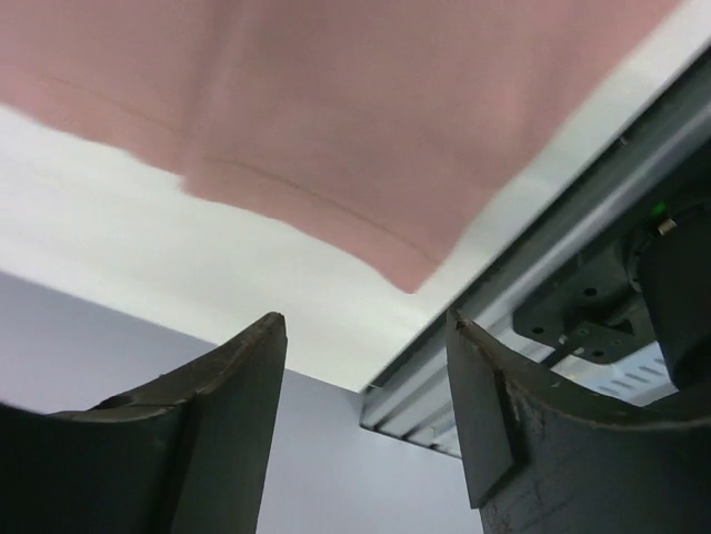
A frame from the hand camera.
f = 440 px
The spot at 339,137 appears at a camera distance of 18.4 cm.
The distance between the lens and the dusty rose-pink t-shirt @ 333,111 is 17.5 cm.
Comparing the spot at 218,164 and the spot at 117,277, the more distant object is the spot at 117,277.
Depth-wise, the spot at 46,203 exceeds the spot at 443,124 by 7.4 cm.
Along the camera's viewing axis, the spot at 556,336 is 24.5 cm out.
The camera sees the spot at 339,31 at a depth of 15.1 cm.
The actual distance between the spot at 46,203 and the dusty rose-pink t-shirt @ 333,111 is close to 18.5 cm.
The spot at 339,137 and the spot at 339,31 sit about 4.3 cm from each other.
